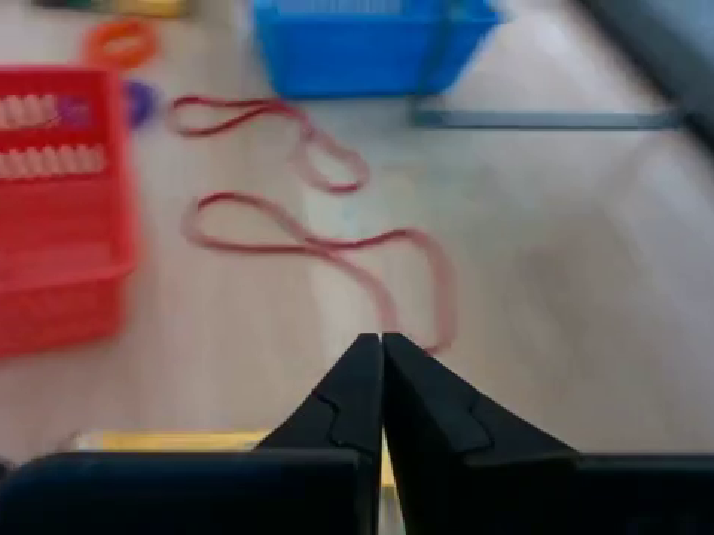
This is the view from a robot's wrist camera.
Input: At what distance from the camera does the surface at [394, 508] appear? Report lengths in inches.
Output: ~6.7 in
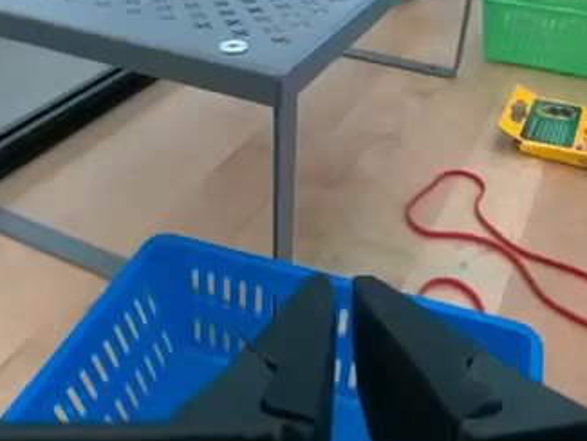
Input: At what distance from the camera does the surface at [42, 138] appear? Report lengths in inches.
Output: ~15.4 in
